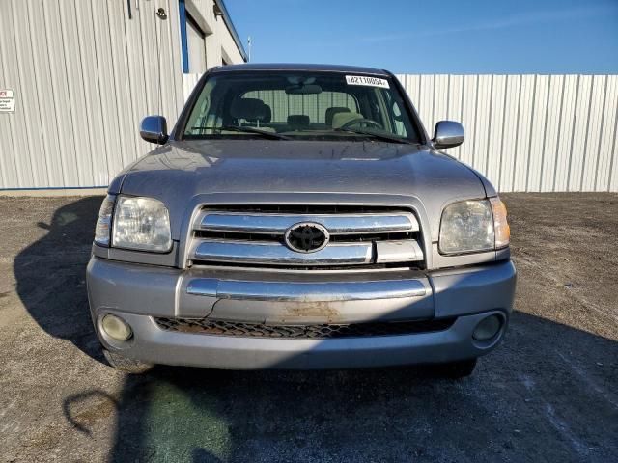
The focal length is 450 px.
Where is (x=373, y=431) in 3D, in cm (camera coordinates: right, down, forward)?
(30, 92, 209)

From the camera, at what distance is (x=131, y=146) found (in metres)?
8.52

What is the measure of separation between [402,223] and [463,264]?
35 centimetres

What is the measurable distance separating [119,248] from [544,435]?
212cm

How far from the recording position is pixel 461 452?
196 centimetres

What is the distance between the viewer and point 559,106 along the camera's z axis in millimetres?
9234

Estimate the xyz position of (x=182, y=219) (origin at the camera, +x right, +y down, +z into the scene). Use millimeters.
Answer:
(-540, -51, 1936)

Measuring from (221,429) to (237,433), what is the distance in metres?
0.08

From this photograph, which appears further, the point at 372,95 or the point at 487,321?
the point at 372,95

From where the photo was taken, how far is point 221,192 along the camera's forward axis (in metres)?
1.94

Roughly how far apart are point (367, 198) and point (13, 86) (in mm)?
8685

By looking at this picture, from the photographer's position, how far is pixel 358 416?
2.21 metres

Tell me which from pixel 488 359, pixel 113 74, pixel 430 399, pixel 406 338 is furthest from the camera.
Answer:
pixel 113 74

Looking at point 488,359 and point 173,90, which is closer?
point 488,359

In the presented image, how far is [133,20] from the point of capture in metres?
8.08

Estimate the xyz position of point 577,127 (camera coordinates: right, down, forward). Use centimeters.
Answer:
(554, -214, 937)

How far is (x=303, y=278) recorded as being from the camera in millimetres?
1898

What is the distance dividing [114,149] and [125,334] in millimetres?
7352

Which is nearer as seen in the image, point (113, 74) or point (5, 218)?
point (5, 218)

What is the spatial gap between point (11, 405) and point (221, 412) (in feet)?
3.46

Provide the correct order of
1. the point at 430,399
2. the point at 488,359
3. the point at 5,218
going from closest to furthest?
the point at 430,399 < the point at 488,359 < the point at 5,218

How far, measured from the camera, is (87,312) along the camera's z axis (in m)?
3.41

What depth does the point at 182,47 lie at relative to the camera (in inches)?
338
